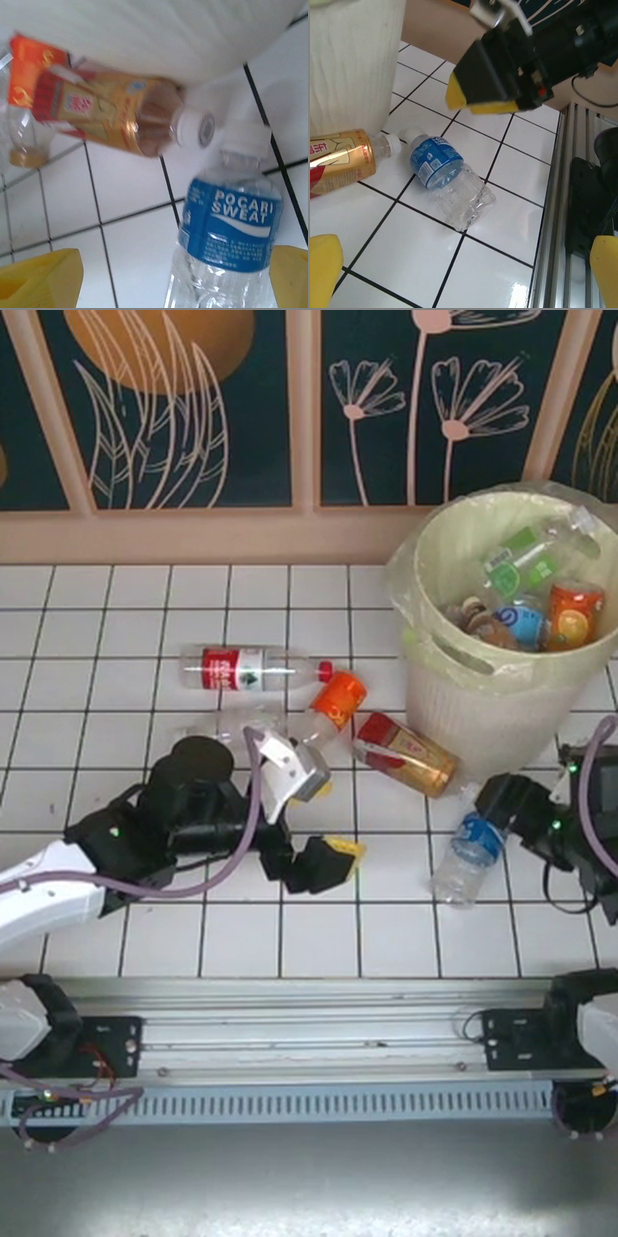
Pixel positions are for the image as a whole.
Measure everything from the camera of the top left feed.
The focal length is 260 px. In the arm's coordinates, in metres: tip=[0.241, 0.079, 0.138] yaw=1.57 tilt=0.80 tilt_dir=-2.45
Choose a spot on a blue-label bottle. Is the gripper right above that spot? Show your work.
Blue-label bottle: at (231, 234)
Spot straight below the gripper: (239, 235)
Error right in the picture ≈ -0.004 m
Error up in the picture ≈ 0.000 m
Picture right, in the arm's axes = (cos(yaw), sin(yaw)) = (cos(1.57), sin(1.57)) = (0.001, 1.000)
Picture up, in the arm's axes = (-sin(yaw), cos(yaw)) = (-1.000, 0.001)
Move = error right × picture right + error up × picture up = -0.004 × (0.001, 1.000) + 0.000 × (-1.000, 0.001) = (0.000, -0.004) m
Goal = tip + move = (0.241, 0.079) + (0.000, -0.004) = (0.241, 0.075) m
Length of the move = √(0.000² + (-0.004)²) = 0.004 m
Lined up (within 0.02 m)? 0.004 < 0.02, so yes
